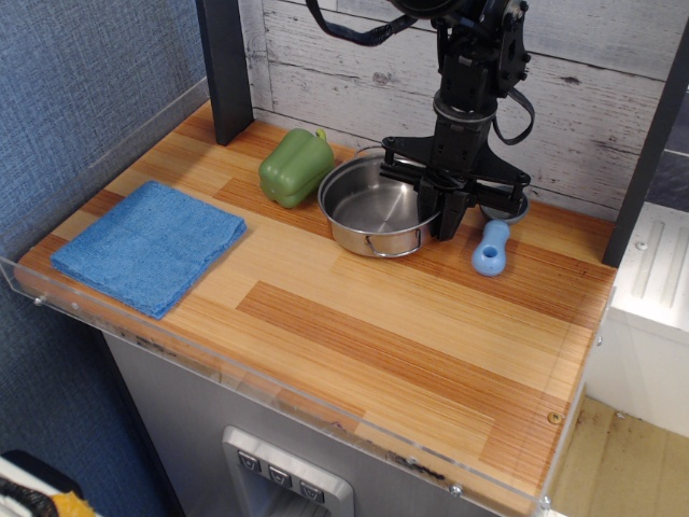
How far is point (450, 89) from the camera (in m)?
0.403
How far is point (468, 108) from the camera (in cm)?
40.2
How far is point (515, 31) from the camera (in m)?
0.367
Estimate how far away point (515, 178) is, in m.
0.434
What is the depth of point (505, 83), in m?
0.393
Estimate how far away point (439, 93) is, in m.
0.411
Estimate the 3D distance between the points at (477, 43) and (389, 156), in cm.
10.1
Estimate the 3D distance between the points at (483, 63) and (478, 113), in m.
0.033
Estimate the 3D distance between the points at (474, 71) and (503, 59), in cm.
1.9
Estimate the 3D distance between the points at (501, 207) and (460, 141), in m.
0.060
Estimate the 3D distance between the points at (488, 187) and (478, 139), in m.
0.046
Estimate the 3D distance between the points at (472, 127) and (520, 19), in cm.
7.1
